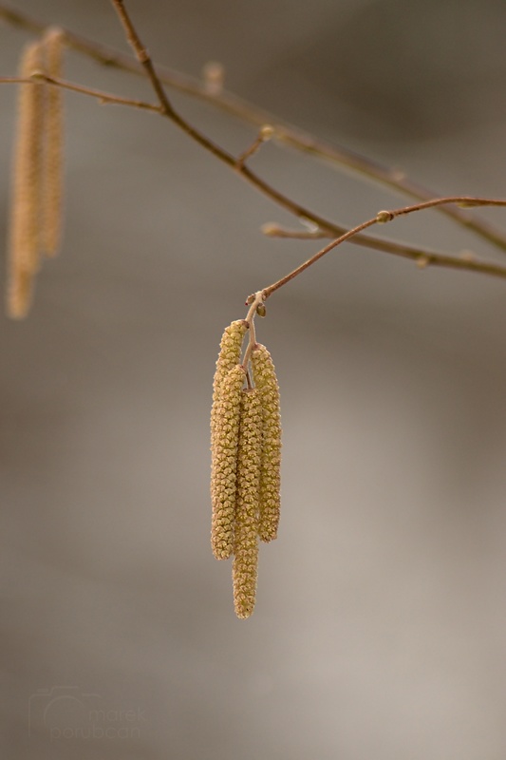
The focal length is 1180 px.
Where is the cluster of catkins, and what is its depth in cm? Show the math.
Pixel: (245, 462)
Edge pixels: (242, 616), (245, 322)
Span in pixels = √((245 − 242)² + (616 − 322)²) = 294 px
Actual span ≈ 5.5 cm
Depth = focal length × actual span ÷ span in pixels = 1180 × 5.5 ÷ 294 = 22.1 cm
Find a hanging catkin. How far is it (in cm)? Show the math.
Pixel: (26, 188)
Edge pixels: (20, 317), (33, 44)
Span in pixels = √((33 − 20)² + (317 − 44)²) = 273 px
Actual span ≈ 6.6 cm
Depth = focal length × actual span ÷ span in pixels = 1180 × 6.6 ÷ 273 = 28.5 cm
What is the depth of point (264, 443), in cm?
22.5
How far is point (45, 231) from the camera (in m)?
0.291
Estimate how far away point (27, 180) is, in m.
0.286
